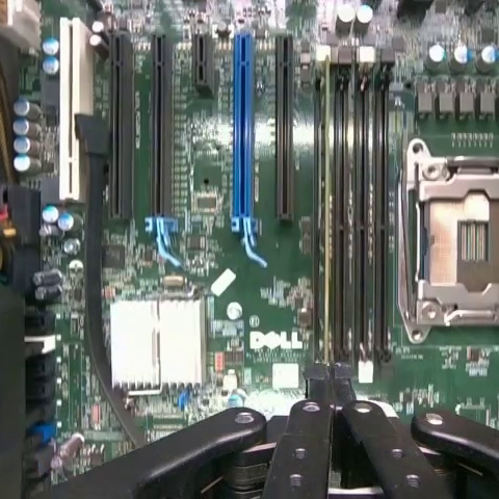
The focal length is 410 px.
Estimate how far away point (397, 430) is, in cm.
9.7
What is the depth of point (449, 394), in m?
0.21
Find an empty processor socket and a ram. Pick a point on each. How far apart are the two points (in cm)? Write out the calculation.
Empty processor socket: at (472, 238), depth ~ 20.7 cm
Ram: at (329, 207), depth ~ 20.6 cm
Offset in the image plane ~ 7.5 cm
Depth offset = 20.7 - 20.6 = 0.1 cm
Straight-line distance = sqrt(offset in the image plane**2 + depth offset**2) = sqrt(7.5**2 + 0.1**2) = 7.5 cm
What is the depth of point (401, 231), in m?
0.21
